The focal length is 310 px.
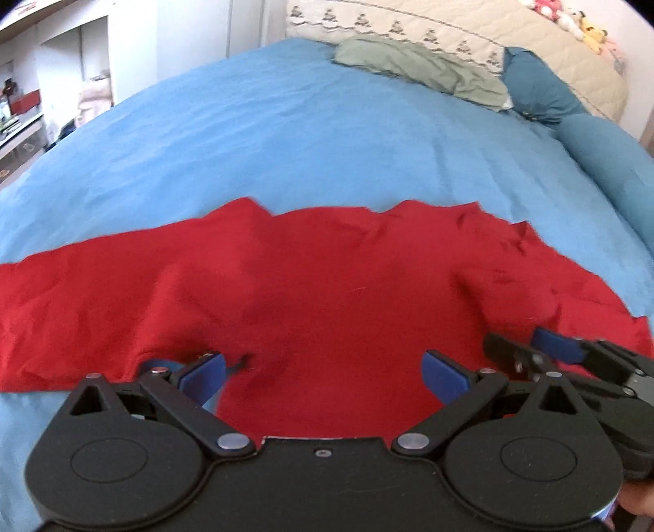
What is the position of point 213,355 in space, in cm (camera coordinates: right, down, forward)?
(-4.8, 3.0, 12.2)

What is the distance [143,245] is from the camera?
19.3 centimetres

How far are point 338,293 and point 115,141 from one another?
0.342 meters

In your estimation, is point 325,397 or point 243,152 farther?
point 243,152

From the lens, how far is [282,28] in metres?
1.118

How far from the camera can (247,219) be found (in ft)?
0.717

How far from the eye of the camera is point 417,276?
0.219m

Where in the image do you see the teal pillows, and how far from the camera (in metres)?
[539,85], 0.835 metres

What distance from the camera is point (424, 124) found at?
0.484m

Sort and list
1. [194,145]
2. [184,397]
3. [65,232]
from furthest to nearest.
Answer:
1. [194,145]
2. [65,232]
3. [184,397]

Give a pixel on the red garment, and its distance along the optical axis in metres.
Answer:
(327, 282), 0.202 metres

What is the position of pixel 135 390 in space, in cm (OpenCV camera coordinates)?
(-6.2, 3.5, 8.1)

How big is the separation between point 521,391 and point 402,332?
0.106m

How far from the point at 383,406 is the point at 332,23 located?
1484mm

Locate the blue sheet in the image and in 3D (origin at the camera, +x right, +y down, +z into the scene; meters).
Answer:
(285, 135), at (-0.049, -0.188, 0.351)

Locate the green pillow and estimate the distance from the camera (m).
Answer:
[421,69], 0.797 m

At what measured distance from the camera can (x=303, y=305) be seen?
187 millimetres

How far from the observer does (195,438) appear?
6.1 cm

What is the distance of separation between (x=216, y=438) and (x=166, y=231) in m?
0.190

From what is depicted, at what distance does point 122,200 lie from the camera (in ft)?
0.751

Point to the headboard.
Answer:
(469, 29)

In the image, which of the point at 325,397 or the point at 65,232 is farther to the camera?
the point at 65,232
